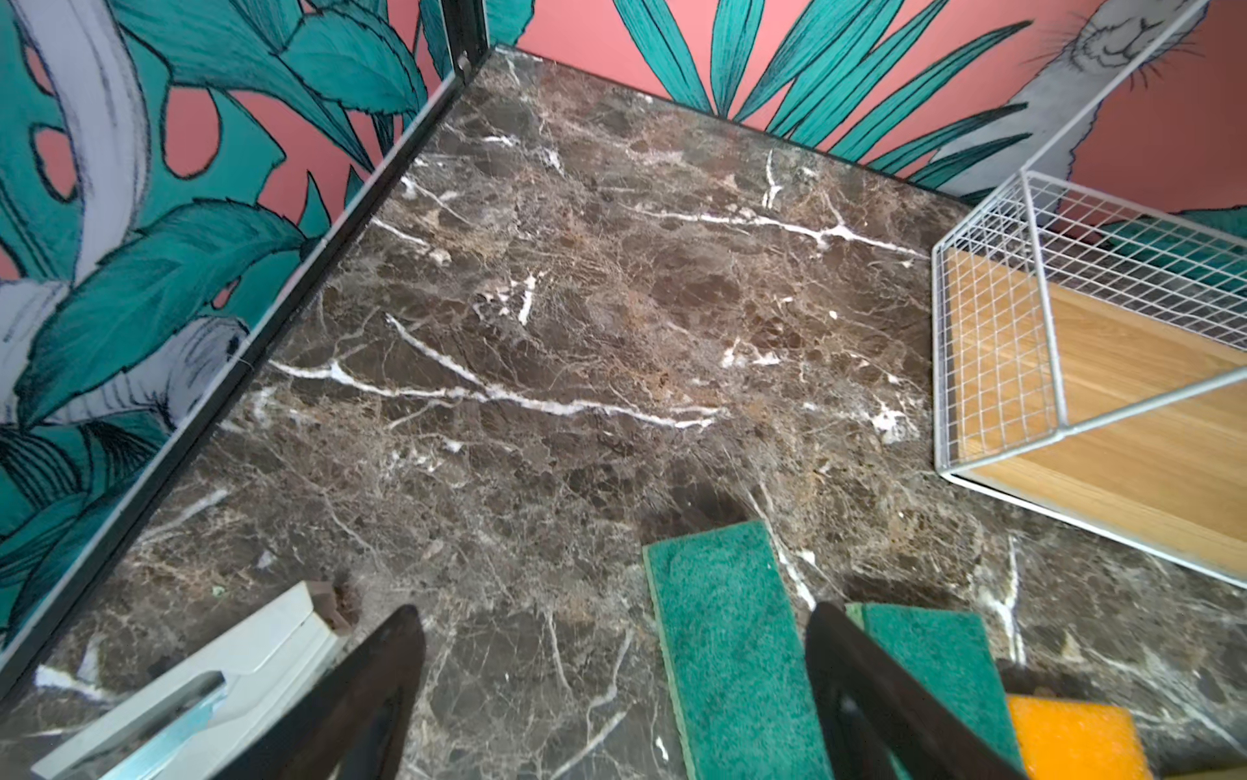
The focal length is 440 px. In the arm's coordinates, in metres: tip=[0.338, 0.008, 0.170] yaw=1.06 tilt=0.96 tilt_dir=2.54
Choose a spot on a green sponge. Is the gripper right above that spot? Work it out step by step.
Green sponge: at (747, 716)
Where the gripper would land: (567, 627)
Gap right in the picture ≈ 0.087 m
Gap up in the picture ≈ -0.036 m
Picture right, in the arm's axes = (cos(yaw), sin(yaw)) = (cos(1.06), sin(1.06)) = (0.489, 0.872)
Picture up, in the arm's axes = (-sin(yaw), cos(yaw)) = (-0.872, 0.489)
Move = gap right · picture right + gap up · picture up = 0.087 · (0.489, 0.872) + (-0.036) · (-0.872, 0.489) = (0.074, 0.058) m
Goal = tip + move = (0.338, 0.008) + (0.074, 0.058) = (0.412, 0.066) m
Length of the move = √(0.074² + 0.058²) = 0.094 m
Lined up (within 0.02 m)? 0.094 ≥ 0.02, so no
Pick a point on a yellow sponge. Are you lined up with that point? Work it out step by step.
Yellow sponge: at (1075, 740)
Where the gripper would land: (567, 627)
Gap right in the picture ≈ 0.258 m
Gap up in the picture ≈ -0.049 m
Picture right, in the arm's axes = (cos(yaw), sin(yaw)) = (cos(1.06), sin(1.06)) = (0.489, 0.872)
Picture up, in the arm's axes = (-sin(yaw), cos(yaw)) = (-0.872, 0.489)
Move = gap right · picture right + gap up · picture up = 0.258 · (0.489, 0.872) + (-0.049) · (-0.872, 0.489) = (0.169, 0.201) m
Goal = tip + move = (0.338, 0.008) + (0.169, 0.201) = (0.507, 0.209) m
Length of the move = √(0.169² + 0.201²) = 0.263 m
Lined up (within 0.02 m)? 0.263 ≥ 0.02, so no
